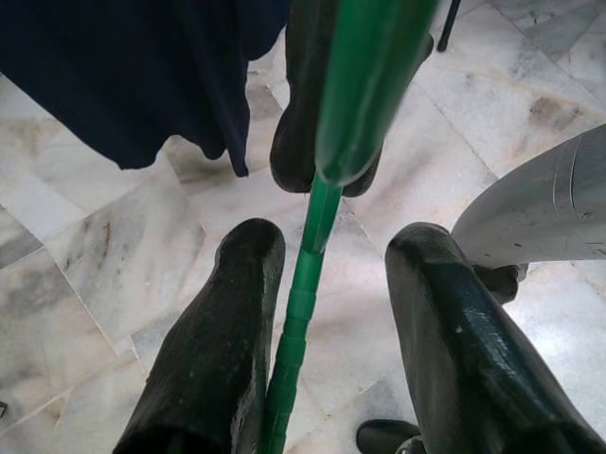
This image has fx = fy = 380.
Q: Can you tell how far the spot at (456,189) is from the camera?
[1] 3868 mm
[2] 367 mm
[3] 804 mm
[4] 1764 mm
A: 3
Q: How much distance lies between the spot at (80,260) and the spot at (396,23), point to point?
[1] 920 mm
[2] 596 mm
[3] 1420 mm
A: 1
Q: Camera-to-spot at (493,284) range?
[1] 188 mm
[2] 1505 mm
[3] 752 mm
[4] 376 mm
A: 4
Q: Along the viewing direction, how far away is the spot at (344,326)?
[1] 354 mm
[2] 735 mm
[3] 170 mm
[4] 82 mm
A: 2
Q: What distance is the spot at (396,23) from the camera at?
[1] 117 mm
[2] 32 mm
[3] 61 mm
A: 3
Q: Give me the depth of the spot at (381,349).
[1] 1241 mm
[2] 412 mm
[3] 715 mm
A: 3
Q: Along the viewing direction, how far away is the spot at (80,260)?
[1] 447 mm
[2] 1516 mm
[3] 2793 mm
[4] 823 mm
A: 4
